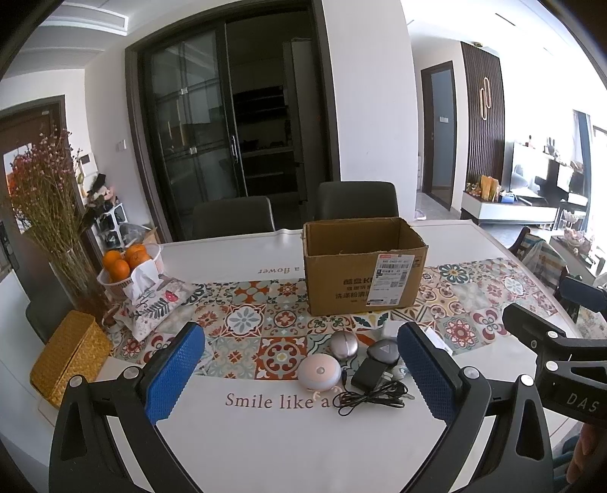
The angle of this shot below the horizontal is 30°.
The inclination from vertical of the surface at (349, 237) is 0°.
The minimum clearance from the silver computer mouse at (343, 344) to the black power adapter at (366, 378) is 27 mm.
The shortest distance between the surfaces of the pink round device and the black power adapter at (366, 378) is 21 mm.
